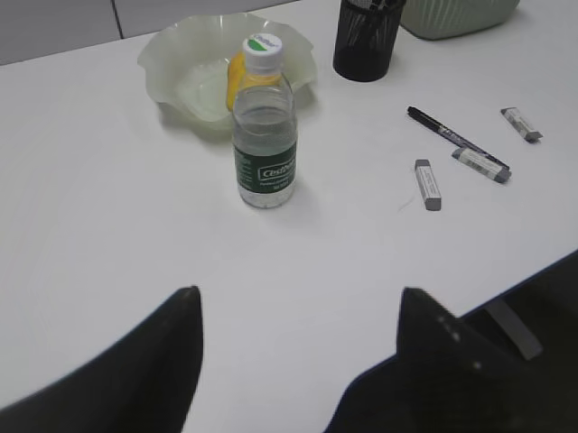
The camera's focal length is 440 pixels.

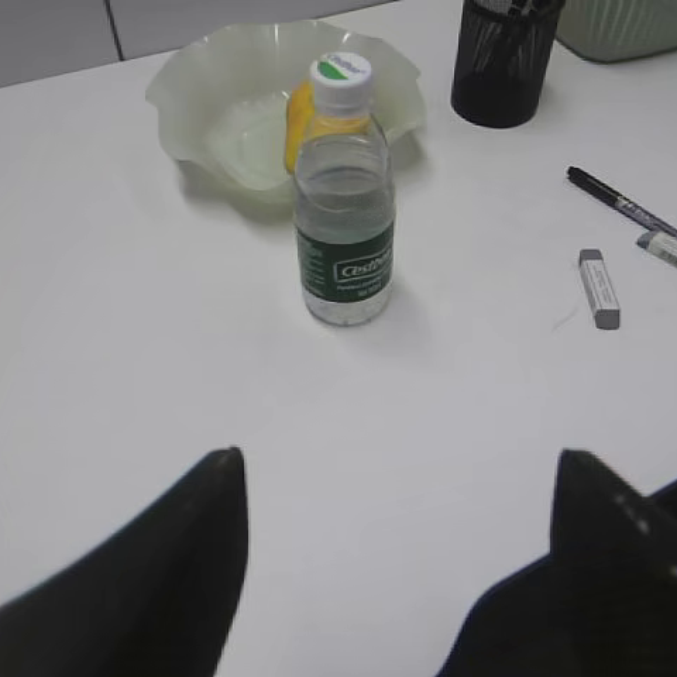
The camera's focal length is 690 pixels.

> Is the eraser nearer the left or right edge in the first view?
right
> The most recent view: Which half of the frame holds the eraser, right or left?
right
